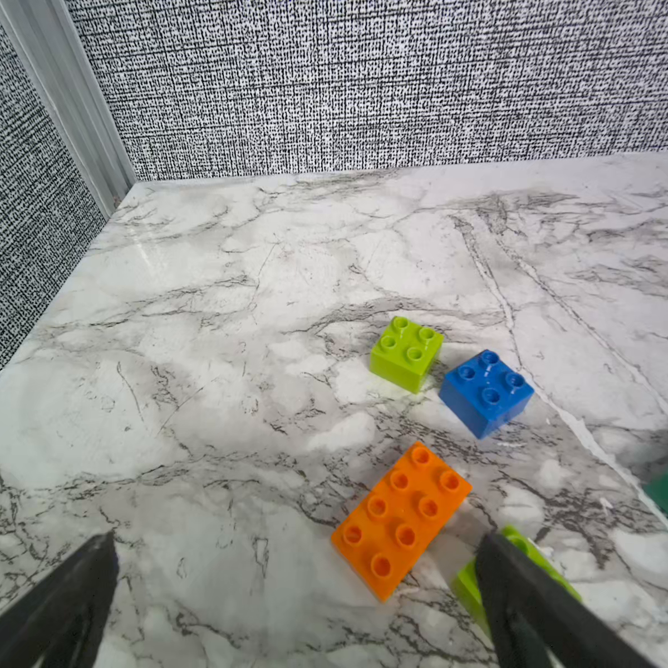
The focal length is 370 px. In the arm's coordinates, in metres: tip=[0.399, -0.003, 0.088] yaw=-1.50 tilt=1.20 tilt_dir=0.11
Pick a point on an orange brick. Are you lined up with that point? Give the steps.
Orange brick: pixel (394, 522)
Spot straight below the gripper: (309, 609)
Gap right in the picture ~ 0.039 m
Gap up in the picture ~ 0.028 m
Picture right, in the arm's axes = (cos(yaw), sin(yaw)) = (cos(-1.50), sin(-1.50)) = (0.071, -0.997)
Picture up, in the arm's axes = (-sin(yaw), cos(yaw)) = (0.997, 0.071)
Move = gap right * picture right + gap up * picture up = 0.039 * (0.071, -0.997) + 0.028 * (0.997, 0.071) = (0.031, -0.037) m
Target = tip + move = (0.399, -0.003) + (0.031, -0.037) = (0.430, -0.040) m
Distance to move = sqrt(0.031**2 + (-0.037)**2) = 0.048 m
Lined up (within 0.02 m)? 0.048 >= 0.02, so no
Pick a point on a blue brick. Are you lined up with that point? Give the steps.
Blue brick: pixel (487, 393)
Spot straight below the gripper: (309, 609)
Gap right in the picture ~ 0.093 m
Gap up in the picture ~ 0.081 m
Picture right, in the arm's axes = (cos(yaw), sin(yaw)) = (cos(-1.50), sin(-1.50)) = (0.071, -0.997)
Picture up, in the arm's axes = (-sin(yaw), cos(yaw)) = (0.997, 0.071)
Move = gap right * picture right + gap up * picture up = 0.093 * (0.071, -0.997) + 0.081 * (0.997, 0.071) = (0.087, -0.087) m
Target = tip + move = (0.399, -0.003) + (0.087, -0.087) = (0.486, -0.090) m
Distance to move = sqrt(0.087**2 + (-0.087)**2) = 0.123 m
Lined up (within 0.02 m)? 0.123 >= 0.02, so no
